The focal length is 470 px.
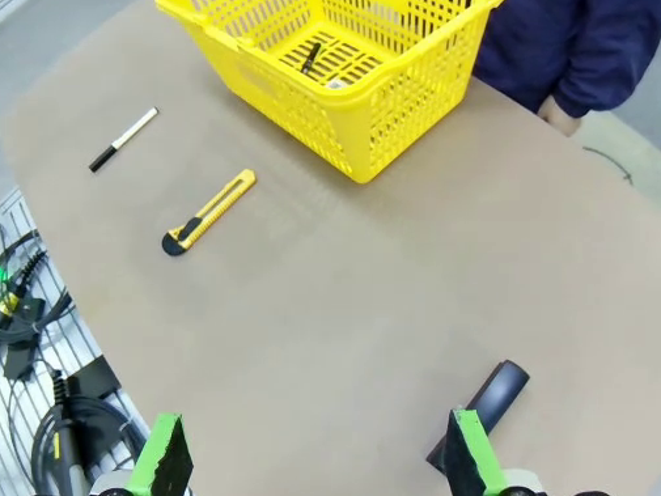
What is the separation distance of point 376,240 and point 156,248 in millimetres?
271

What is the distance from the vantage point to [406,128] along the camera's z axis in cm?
50.8

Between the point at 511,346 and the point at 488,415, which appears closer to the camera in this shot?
the point at 488,415

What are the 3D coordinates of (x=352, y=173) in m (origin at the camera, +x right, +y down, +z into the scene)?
(0.025, -0.084, 0.533)

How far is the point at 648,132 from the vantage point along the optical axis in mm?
1576

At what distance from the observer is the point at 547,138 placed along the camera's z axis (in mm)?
547

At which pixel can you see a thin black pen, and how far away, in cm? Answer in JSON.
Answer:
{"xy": [310, 56], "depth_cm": 66.1}

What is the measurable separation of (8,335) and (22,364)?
5.7cm

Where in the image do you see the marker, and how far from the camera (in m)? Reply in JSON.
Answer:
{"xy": [125, 139], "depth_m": 0.662}

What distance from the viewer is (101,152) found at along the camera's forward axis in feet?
2.198

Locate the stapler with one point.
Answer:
(482, 408)

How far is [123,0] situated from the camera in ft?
8.455

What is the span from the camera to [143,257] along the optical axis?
0.566 m

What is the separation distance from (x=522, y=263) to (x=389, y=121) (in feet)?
0.673

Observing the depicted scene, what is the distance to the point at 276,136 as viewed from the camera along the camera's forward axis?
616mm

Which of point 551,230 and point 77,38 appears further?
point 77,38

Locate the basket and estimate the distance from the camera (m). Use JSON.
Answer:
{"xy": [337, 39], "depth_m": 0.680}

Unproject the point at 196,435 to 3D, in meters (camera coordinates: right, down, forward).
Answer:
(-0.138, 0.193, 0.455)

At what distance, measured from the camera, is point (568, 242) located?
1.587 feet

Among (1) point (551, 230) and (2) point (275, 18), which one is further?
(2) point (275, 18)

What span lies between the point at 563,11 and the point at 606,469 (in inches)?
23.70
